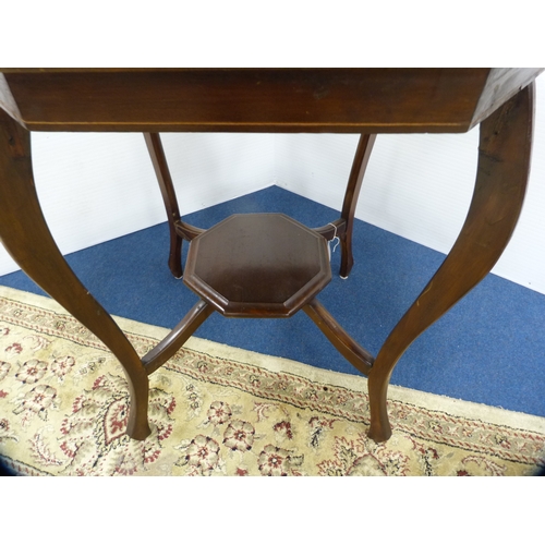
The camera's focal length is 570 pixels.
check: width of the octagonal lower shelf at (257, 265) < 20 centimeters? no
